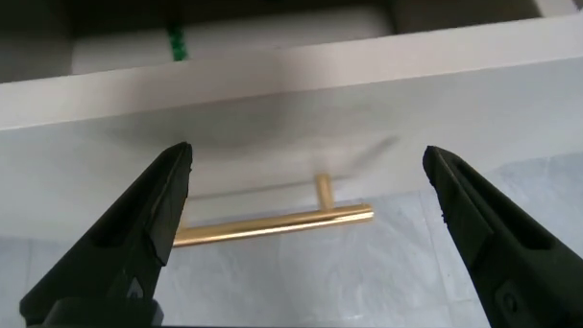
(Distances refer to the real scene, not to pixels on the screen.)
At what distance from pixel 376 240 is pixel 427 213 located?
0.118 meters

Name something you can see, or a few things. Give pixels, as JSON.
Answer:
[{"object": "brass handle", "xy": [268, 224]}]

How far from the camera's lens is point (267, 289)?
595 millimetres

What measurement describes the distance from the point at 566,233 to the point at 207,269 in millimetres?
673

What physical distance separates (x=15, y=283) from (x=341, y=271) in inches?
24.91

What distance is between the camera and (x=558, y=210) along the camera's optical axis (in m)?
0.595

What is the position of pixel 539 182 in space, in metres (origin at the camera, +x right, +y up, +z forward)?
(0.485, -0.037, 0.613)

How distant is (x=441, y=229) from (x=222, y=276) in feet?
1.424

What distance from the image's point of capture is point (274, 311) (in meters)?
0.585

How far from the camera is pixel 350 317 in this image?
57.9cm

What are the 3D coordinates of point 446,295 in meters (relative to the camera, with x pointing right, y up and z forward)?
(0.286, -0.245, 0.581)

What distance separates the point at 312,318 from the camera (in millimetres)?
579

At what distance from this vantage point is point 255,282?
59.7cm

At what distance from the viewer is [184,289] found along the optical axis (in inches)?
23.31

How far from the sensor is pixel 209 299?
0.587 meters
